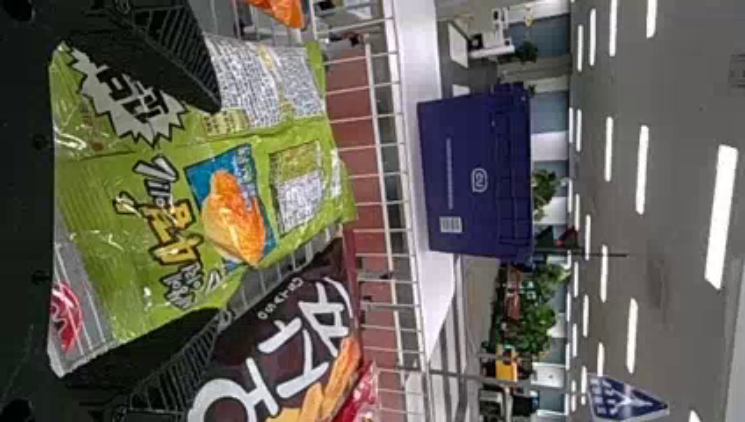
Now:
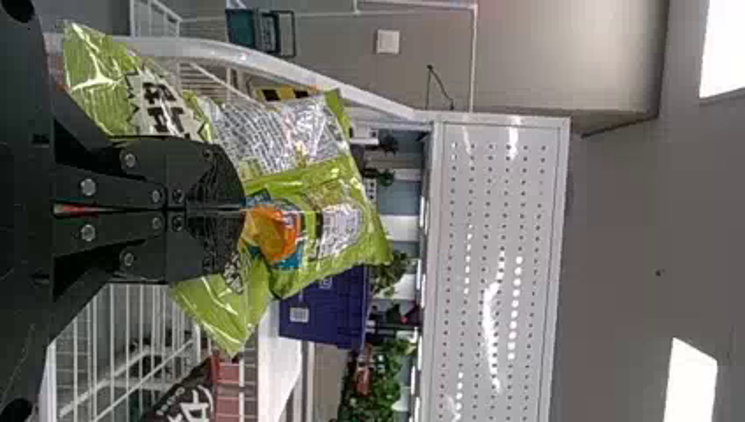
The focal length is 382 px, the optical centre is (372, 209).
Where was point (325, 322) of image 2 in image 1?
[484, 232]
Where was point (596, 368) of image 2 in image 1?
out of view
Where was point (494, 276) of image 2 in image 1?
out of view
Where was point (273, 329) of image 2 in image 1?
[422, 243]
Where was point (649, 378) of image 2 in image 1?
out of view
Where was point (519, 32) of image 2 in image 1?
out of view
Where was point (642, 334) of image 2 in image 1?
out of view
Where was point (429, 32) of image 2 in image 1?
out of view
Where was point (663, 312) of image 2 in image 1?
out of view
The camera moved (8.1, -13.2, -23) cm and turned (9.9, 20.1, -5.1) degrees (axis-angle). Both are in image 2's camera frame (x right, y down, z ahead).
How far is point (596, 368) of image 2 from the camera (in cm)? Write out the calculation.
In image 1: out of view, so can't triangulate
Estimated depth ~ 255.2 cm
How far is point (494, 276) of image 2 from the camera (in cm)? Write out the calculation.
In image 1: out of view, so can't triangulate
Estimated depth ~ 56.4 cm
